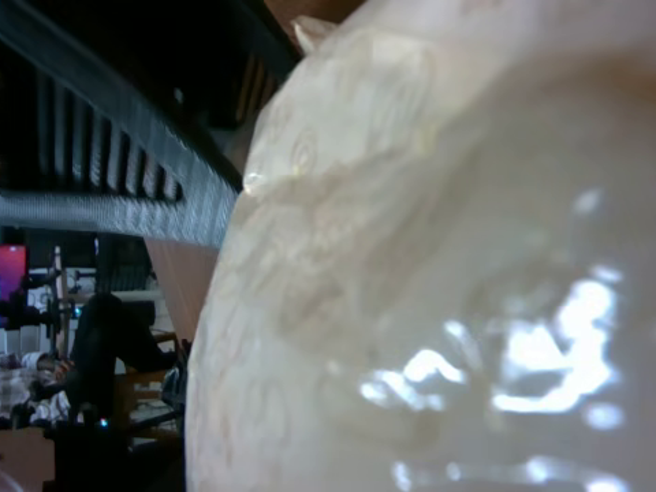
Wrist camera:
How far does the camera sit from the surface at (21,450) in m?

about 0.328 metres

The surface at (179,309) is how far from the surface at (127,185) in m?

about 0.534 metres

Report the depth value at the surface at (71,43). (in m)

about 0.090 metres

